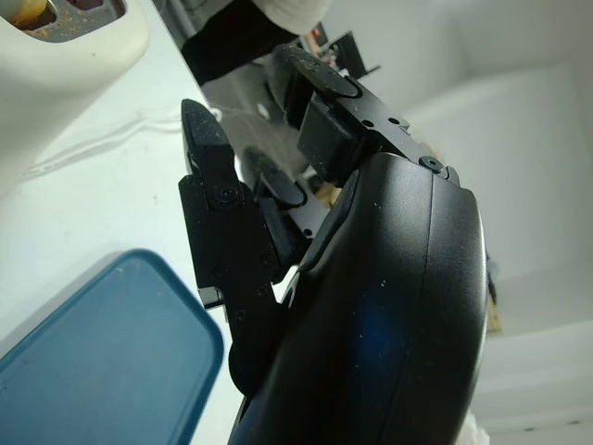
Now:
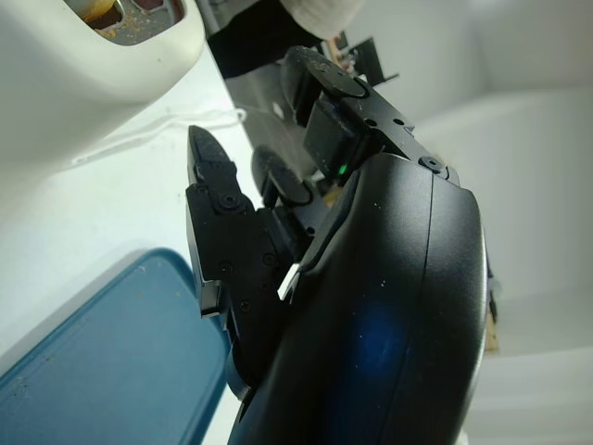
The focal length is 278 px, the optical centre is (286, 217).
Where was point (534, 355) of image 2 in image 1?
[534, 332]
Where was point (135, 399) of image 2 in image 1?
[120, 397]
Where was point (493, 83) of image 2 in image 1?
[473, 68]
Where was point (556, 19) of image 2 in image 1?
[530, 0]
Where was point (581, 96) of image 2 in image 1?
[560, 74]
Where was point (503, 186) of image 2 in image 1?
[491, 169]
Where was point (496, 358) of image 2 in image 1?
[498, 338]
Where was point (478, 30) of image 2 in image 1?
[454, 16]
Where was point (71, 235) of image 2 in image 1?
[43, 241]
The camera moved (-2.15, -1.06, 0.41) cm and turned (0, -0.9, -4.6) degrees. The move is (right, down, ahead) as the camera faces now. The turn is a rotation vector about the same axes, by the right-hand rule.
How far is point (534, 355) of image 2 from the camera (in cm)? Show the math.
Match in image 1: (534, 332)
Lens distortion: too large to triangulate
Estimated depth ≈ 268.8 cm
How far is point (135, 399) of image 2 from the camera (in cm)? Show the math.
Match in image 1: (120, 397)
Lens distortion: small
With the camera's turn undone = (120, 397) rotated by (0, 0.9, 4.6) degrees = (112, 382)
Parallax in x = 112 - 135 = -23 px
Pixels from centre = 112 - 286 = -174 px
Depth = (focal length · move right - pixels from centre · move ahead) / parallax = (278 · (-2.15) - (-174) · 0.41) / (-23) = (-597.7 - (-71.34)) / (-23) = -526.36 / (-23) = 22.9 cm
